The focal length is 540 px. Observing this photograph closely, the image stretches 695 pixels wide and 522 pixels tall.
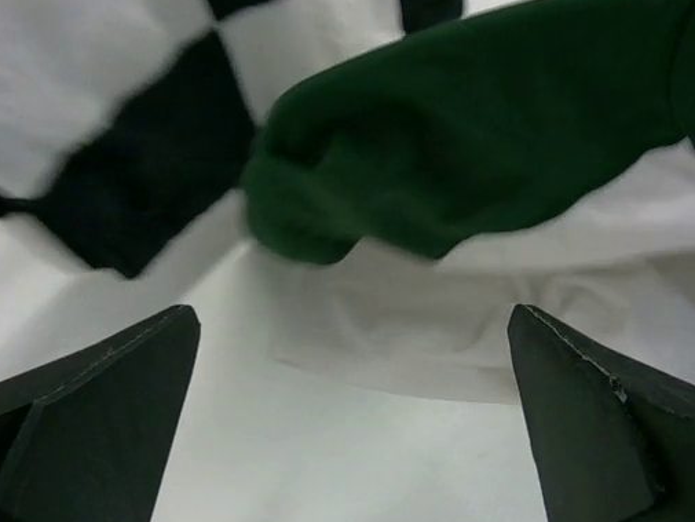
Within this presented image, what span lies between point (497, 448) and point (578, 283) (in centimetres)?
15.3

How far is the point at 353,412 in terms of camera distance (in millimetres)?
420

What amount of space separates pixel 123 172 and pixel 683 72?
0.30m

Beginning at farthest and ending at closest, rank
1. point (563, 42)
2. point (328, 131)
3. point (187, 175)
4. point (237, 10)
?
1. point (187, 175)
2. point (237, 10)
3. point (328, 131)
4. point (563, 42)

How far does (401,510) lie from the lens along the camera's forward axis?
38.3 cm

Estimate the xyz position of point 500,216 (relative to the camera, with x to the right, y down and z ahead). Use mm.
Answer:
(68, -20, 232)

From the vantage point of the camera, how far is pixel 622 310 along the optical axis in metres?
0.42

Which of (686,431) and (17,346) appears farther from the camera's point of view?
(17,346)

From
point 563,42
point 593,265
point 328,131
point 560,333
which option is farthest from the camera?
point 593,265

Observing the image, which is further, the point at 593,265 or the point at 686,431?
the point at 593,265

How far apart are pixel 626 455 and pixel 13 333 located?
0.54m

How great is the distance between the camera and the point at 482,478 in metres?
0.38

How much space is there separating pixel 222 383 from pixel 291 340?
6.6cm

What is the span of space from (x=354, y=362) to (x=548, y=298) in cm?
16.9

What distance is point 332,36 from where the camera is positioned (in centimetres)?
34.6

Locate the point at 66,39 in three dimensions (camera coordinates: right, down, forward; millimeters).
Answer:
(-135, -107, 260)

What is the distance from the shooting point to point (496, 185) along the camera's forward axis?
0.22 metres

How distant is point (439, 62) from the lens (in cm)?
17.9

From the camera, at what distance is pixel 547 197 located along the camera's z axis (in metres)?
0.22

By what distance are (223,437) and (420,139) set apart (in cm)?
31.8

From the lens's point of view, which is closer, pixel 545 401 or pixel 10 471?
pixel 10 471

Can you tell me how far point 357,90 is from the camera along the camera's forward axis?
7.50 inches

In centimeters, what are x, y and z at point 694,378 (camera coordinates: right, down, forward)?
(27.1, 9.1, 40.1)
